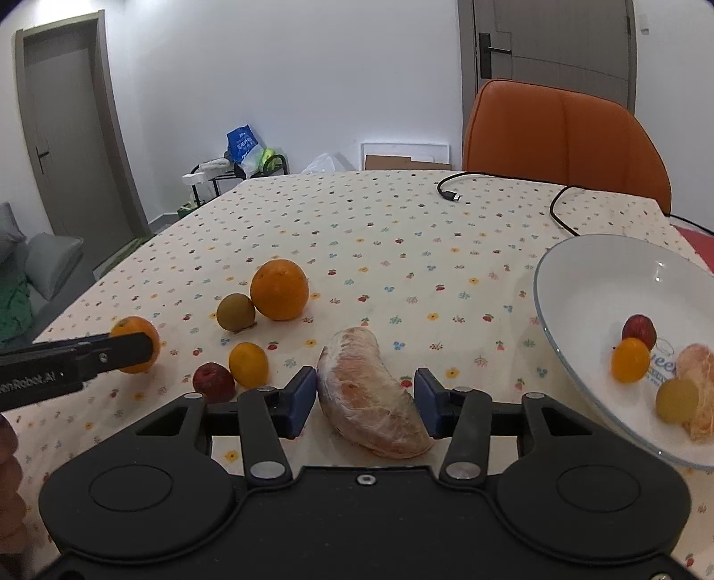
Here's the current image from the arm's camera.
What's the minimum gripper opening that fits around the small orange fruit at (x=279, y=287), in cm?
The physical width of the small orange fruit at (x=279, y=287) comes out to 4.0 cm.

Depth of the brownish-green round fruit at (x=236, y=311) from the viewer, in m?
The brownish-green round fruit at (x=236, y=311) sits 0.210 m from the camera.

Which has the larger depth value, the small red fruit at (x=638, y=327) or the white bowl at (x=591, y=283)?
In terms of distance to the camera, between the small red fruit at (x=638, y=327) and the white bowl at (x=591, y=283) the larger belongs to the white bowl.

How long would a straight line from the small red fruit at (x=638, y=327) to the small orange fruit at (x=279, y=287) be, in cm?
The direct distance between the small red fruit at (x=638, y=327) and the small orange fruit at (x=279, y=287) works out to 22.6 cm.

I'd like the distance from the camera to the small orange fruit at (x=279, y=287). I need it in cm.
The depth of the small orange fruit at (x=279, y=287) is 20.7 cm.

